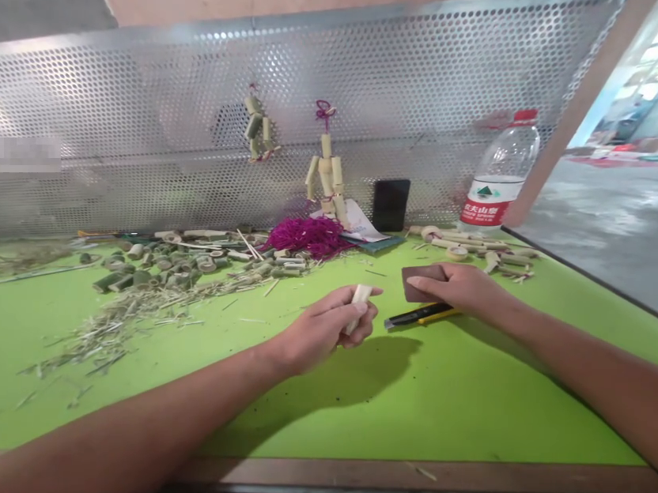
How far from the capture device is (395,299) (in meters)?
0.422

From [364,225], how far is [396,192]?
129mm

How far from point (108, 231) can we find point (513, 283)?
104.3 cm

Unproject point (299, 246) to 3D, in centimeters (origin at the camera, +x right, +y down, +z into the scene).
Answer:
(-6.5, 0.0, 54.0)

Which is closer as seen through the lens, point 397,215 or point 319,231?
point 319,231

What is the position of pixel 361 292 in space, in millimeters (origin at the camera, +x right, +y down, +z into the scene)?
(37, 70, 282)

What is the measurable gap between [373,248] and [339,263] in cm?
9.1

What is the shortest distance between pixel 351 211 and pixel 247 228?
0.969 feet

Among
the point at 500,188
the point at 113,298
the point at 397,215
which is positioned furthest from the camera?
the point at 397,215

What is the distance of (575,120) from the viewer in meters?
1.738

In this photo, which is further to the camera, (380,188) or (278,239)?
(380,188)

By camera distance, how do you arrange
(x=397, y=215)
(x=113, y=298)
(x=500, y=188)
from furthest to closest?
(x=397, y=215)
(x=500, y=188)
(x=113, y=298)

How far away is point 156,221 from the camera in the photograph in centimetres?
79.5

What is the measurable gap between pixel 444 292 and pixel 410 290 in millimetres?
53

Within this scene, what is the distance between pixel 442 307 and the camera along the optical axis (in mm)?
369

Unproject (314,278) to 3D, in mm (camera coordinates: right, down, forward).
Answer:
(-28, 82, 481)

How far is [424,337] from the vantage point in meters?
0.339

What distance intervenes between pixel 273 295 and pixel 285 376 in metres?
0.217

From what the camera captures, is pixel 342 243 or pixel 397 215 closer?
pixel 342 243

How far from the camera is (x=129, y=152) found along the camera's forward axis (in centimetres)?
112.0

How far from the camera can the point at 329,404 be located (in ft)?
0.819

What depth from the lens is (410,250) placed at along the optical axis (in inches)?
23.02

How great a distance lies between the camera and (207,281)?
475 millimetres
